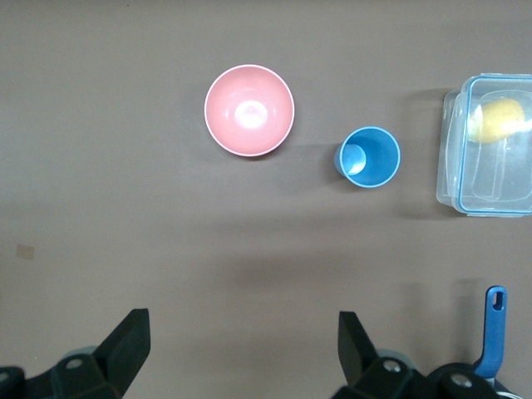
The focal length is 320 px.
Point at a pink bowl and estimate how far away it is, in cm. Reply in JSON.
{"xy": [248, 101], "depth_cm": 51.8}
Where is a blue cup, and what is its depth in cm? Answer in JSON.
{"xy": [368, 155], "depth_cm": 52.6}
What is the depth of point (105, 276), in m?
0.56
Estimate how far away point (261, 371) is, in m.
0.57
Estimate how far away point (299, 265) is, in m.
0.56
